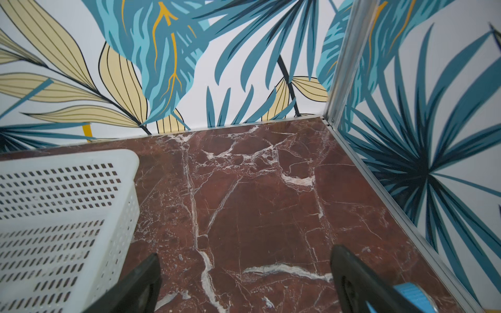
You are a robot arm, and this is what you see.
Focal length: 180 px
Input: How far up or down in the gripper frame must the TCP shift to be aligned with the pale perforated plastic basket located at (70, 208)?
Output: down: 4.8 inches
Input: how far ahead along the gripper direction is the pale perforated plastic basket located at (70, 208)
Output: about 6.4 inches
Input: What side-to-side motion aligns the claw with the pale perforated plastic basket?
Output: left: 11.8 inches
